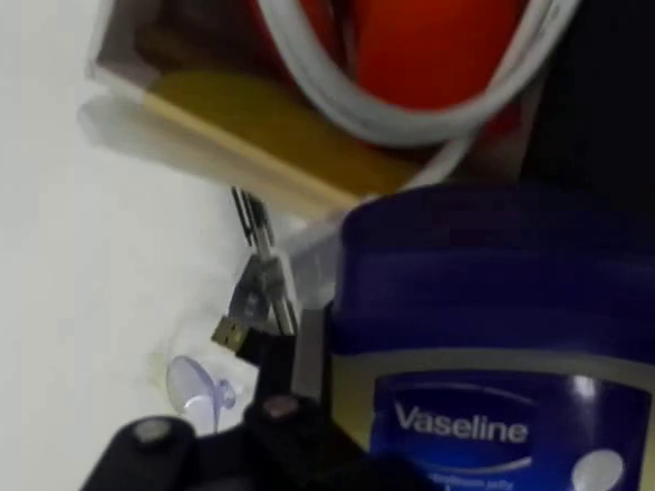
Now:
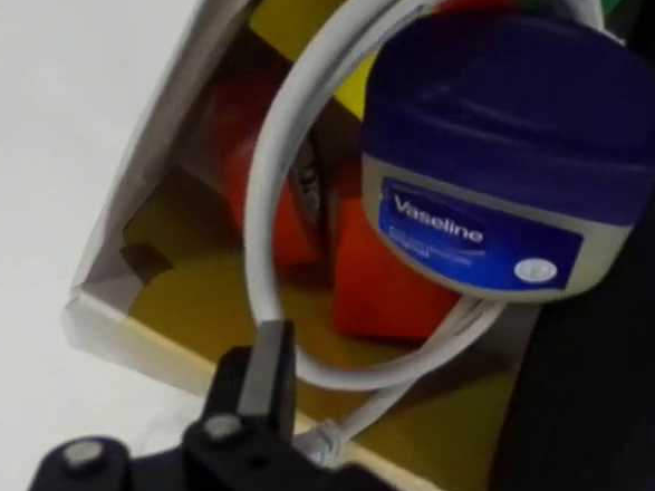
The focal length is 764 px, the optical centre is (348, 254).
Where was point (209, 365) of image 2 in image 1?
[242, 144]
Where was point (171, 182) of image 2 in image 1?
[177, 21]
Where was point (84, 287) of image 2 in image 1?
[98, 62]
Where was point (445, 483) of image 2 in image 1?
hidden
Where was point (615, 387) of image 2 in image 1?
out of view
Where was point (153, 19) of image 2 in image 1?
out of view
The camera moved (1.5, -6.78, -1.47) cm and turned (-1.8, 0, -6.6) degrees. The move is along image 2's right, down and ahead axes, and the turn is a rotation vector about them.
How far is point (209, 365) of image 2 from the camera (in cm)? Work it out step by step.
Match in image 1: (242, 144)
Lens distortion: small
Corrected for the turn = (242, 144) rotated by (1.8, 0, 6.6) degrees = (256, 108)
Parallax in y = 108 - 365 = -257 px
Pixels from centre = 108 - 254 = -146 px
Depth = (focal length * move down - pixels from centre * move ahead) / parallax = (764 * (-6.78) - (-146) * (-1.47)) / (-257) = (-5179.92 - 214.62) / (-257) = -5394.54 / (-257) = 21.0 cm
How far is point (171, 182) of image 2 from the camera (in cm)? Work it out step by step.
Match in image 1: (177, 21)
Lens distortion: small
Corrected for the turn = (177, 21) rotated by (1.8, 0, 6.6) degrees = (205, -24)
Parallax in y = -24 - 182 = -206 px
Pixels from centre = -24 - 254 = -278 px
Depth = (focal length * move down - pixels from centre * move ahead) / parallax = (764 * (-6.78) - (-278) * (-1.47)) / (-206) = (-5179.92 - 408.66) / (-206) = -5588.58 / (-206) = 27.1 cm
